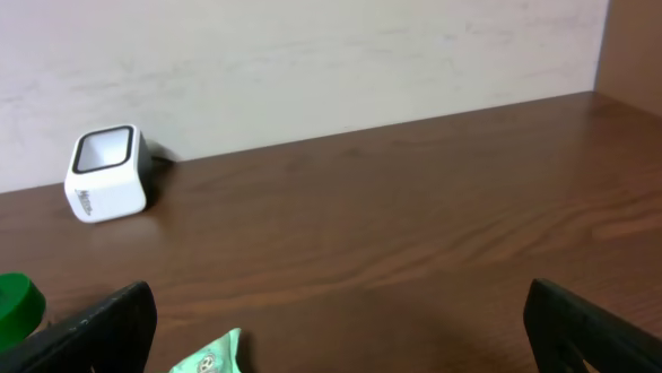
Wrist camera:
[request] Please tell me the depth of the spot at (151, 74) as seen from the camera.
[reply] 53.3 cm.
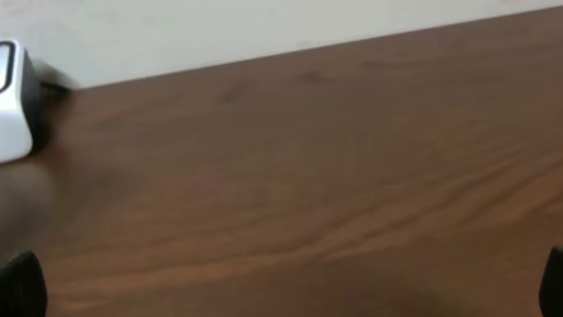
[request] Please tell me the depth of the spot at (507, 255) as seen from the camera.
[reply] 31.5 cm.
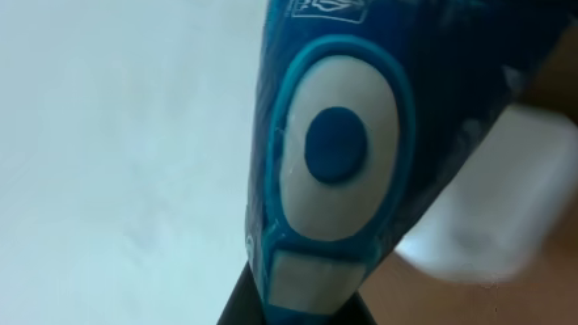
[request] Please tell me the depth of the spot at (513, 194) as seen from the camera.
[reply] 20.0 cm.
